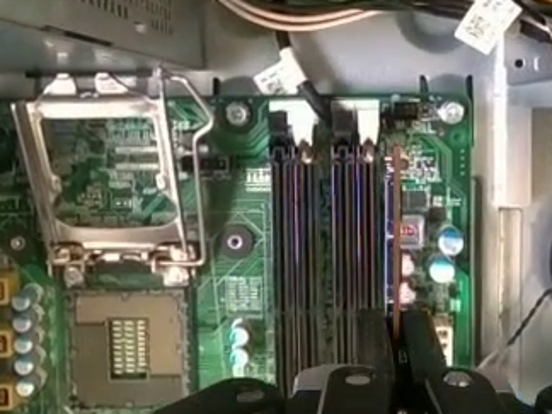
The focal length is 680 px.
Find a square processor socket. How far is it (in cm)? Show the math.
Pixel: (128, 360)
Endpoints: (72, 349), (186, 349)
Size in pixels = 186 − 72 = 114 px
Actual size ≈ 3.9 cm
Depth = focal length × actual size / size in pixels = 680 × 3.9 / 114 = 23.3 cm
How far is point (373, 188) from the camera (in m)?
0.223
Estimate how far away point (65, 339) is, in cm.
23.0
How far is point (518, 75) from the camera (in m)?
0.230
